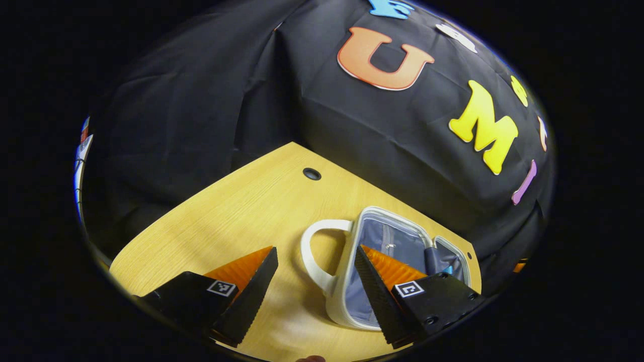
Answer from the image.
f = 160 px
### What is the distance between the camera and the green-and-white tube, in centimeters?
I'd need a view that shows the green-and-white tube, and this one doesn't.

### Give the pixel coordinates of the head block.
The camera can't see the head block from here.

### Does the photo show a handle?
Yes

